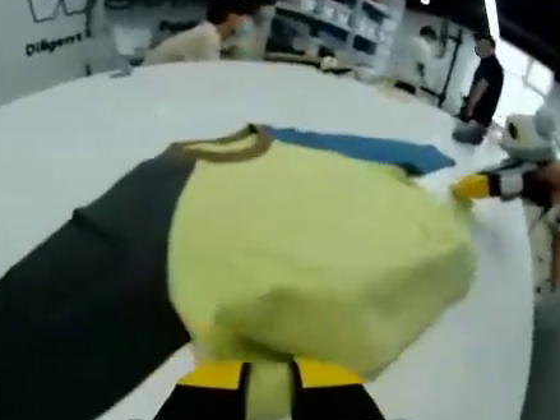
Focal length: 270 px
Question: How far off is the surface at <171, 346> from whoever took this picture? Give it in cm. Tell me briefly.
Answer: It's roughly 12.7 cm from the lens.

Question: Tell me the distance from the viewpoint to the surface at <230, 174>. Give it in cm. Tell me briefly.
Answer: About 26.9 cm from the camera.

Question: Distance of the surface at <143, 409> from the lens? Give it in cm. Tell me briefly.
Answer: Estimated at 9.6 cm.

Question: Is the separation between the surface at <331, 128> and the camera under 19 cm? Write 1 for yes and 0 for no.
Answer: 0

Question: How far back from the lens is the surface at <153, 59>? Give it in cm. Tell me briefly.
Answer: Its depth is about 108.6 cm.

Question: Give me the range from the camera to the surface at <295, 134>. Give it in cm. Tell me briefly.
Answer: About 38.8 cm.

